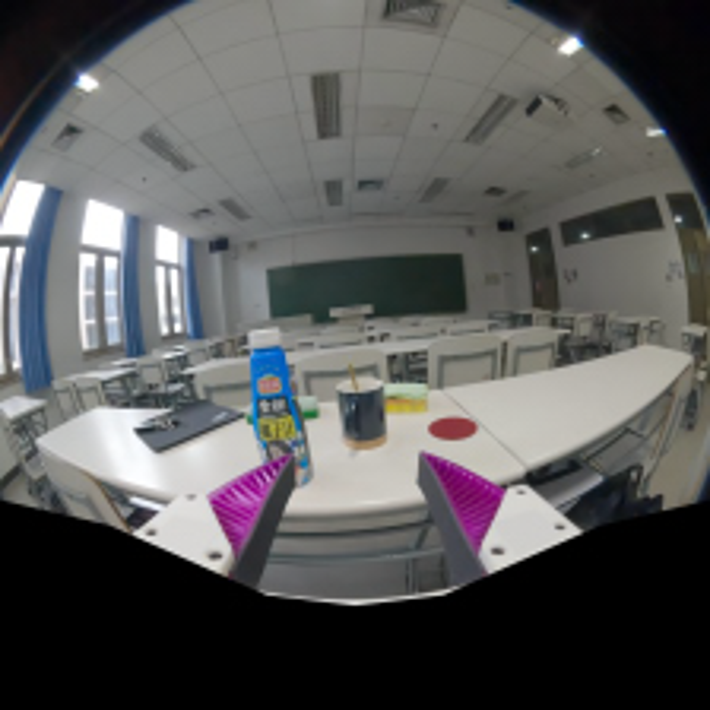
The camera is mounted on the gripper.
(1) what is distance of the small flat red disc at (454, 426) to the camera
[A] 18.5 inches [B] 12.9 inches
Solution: A
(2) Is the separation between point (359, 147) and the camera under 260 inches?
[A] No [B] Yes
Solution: B
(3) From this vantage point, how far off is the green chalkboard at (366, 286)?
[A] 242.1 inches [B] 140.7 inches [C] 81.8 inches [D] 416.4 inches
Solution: A
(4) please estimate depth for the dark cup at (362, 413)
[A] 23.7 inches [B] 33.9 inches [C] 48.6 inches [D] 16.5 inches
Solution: D
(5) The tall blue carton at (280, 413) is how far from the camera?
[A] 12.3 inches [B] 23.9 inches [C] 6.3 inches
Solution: A
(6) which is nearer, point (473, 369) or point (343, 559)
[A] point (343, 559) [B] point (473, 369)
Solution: A
